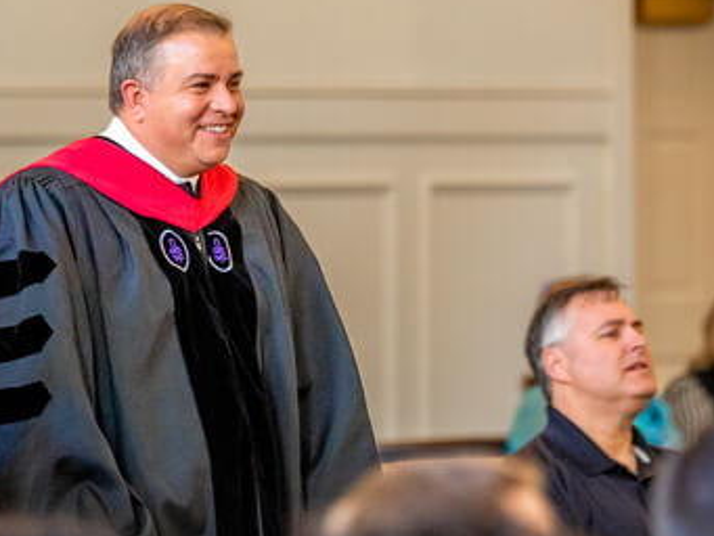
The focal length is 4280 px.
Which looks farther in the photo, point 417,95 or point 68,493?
point 417,95

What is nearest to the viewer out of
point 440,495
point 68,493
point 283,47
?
point 440,495

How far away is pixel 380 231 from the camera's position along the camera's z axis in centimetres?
1517

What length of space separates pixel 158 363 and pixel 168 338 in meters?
0.07

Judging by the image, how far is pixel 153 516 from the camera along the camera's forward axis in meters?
7.69

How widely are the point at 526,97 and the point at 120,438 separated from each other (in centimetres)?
794

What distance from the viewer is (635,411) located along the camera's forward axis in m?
8.05

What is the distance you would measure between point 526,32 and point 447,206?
708 millimetres

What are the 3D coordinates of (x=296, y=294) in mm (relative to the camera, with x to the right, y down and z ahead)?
(-119, 51, 8363)

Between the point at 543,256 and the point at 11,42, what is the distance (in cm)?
267

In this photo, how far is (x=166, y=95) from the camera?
7853 mm

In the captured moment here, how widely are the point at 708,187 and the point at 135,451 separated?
32.3ft

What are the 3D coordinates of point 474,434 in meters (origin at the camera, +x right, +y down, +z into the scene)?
(0.42, 0.60, 15.52)

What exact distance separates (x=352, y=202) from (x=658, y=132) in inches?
95.7

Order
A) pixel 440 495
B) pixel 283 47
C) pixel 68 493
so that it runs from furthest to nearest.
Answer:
pixel 283 47
pixel 68 493
pixel 440 495

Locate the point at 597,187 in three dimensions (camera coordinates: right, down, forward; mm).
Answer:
(892, -299, 15904)

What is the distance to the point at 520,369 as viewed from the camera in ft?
51.2

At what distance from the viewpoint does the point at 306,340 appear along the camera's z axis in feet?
27.3

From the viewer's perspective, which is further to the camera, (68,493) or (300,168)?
(300,168)

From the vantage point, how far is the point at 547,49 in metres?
15.6

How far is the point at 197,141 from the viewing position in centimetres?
791

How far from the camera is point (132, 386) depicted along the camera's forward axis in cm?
774

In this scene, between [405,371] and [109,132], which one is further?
[405,371]
